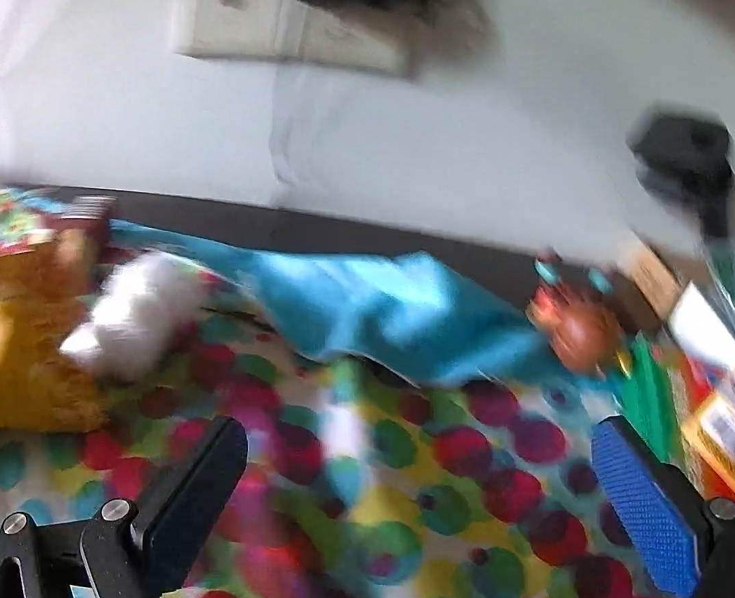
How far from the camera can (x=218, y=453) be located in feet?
0.291

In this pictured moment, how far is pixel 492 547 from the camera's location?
0.137m

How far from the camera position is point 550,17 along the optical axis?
0.741 ft

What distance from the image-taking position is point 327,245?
0.303 meters

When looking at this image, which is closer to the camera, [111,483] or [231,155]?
[111,483]

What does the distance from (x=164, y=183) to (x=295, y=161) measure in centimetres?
12.2

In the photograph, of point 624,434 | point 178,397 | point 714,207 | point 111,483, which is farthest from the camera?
point 714,207

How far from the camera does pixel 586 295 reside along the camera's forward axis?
9.02 inches

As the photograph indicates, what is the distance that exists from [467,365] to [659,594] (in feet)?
0.486

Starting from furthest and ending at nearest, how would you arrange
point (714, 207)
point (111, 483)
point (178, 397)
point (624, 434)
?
point (714, 207) → point (178, 397) → point (111, 483) → point (624, 434)

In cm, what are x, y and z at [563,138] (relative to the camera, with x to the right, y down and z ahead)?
(14.8, -12.5, 28.2)

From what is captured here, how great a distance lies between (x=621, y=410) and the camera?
19.6 centimetres

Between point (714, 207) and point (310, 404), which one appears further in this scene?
point (714, 207)

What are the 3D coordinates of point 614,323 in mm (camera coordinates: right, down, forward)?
(137, 14, 204)

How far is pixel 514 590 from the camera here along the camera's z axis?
121 millimetres

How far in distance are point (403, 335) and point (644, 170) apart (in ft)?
0.801

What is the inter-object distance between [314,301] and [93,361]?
0.400ft

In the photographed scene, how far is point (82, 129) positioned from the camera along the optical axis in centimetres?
29.3

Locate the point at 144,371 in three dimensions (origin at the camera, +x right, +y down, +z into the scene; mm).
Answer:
(-100, 32, 167)

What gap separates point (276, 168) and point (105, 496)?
0.260 metres

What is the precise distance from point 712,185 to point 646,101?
0.279ft

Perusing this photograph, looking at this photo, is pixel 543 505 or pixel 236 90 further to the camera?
pixel 236 90

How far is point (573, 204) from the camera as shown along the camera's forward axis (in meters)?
0.314
